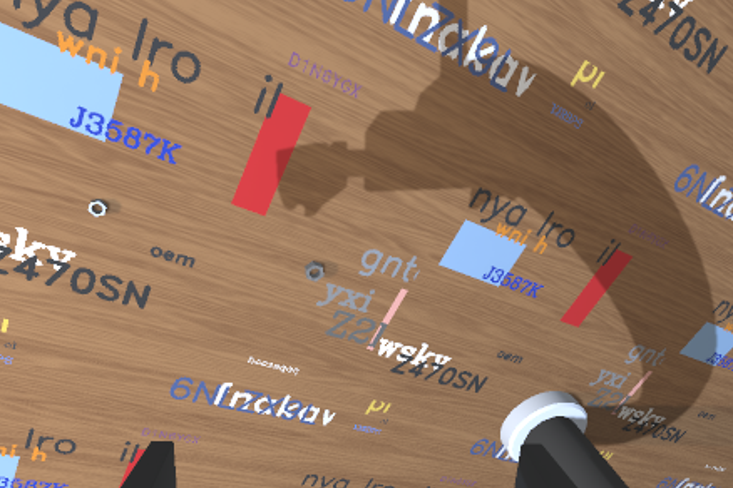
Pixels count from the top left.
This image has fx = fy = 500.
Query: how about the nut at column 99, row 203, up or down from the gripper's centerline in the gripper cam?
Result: Up.
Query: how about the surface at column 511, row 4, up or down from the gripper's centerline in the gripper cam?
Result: Up.
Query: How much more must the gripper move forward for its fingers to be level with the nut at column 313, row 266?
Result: 24.1 centimetres.
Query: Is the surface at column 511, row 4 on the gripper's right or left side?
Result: Right.
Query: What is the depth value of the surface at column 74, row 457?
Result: 42.6 centimetres.
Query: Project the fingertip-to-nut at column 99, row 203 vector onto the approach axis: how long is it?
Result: 20.3 centimetres.
